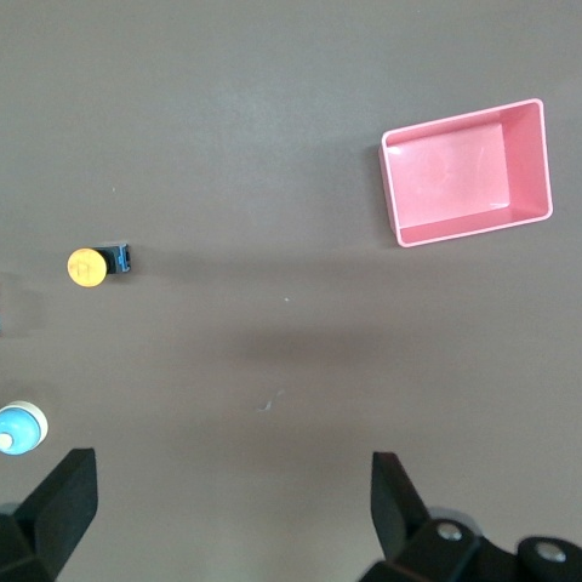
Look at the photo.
Does the hand have to go higher or lower in its camera image to point at the yellow button? -> Up
How far left or right should I steer the arm to line up with the yellow button? No need to be exact. Don't use digits. -> Left: seventeen centimetres
Report the distance the yellow button lies ahead of the fingertips along the gripper's heading. No need to be exact. Don't use digits. -> Thirty-one centimetres
